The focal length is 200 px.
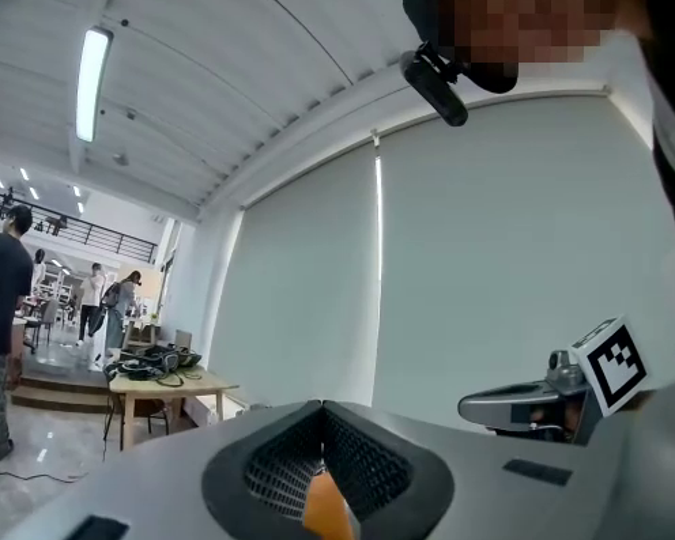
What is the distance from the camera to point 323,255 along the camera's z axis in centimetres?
133.3

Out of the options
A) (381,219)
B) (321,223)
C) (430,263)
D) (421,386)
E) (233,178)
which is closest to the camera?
(421,386)

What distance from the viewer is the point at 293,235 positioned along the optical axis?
1566 mm

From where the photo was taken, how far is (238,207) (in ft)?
7.357

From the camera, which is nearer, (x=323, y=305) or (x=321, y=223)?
(x=323, y=305)

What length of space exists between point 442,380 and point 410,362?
15.8cm

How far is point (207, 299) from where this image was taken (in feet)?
5.938

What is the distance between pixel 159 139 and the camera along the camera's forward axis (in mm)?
1508

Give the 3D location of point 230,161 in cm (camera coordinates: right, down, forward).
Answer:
(-112.0, -121.2, 197.2)

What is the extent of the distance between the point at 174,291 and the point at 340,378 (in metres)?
3.003

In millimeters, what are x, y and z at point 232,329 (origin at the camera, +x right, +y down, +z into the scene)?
(-957, 531, 1673)

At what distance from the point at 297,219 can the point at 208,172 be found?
1468mm

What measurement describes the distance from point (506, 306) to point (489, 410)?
0.763 m

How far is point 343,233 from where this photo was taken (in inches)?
50.87

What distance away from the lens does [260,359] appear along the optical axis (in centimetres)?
137.0

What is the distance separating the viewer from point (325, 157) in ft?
5.217

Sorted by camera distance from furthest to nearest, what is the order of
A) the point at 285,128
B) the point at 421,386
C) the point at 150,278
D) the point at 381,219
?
the point at 150,278 → the point at 285,128 → the point at 381,219 → the point at 421,386

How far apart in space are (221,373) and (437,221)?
6.788 feet

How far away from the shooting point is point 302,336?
48.43 inches

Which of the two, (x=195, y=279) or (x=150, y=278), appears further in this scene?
(x=150, y=278)

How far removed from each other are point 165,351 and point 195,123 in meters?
1.968

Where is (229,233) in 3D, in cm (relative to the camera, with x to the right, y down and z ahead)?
(-118.2, -43.1, 210.6)

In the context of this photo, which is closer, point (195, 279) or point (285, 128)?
point (285, 128)
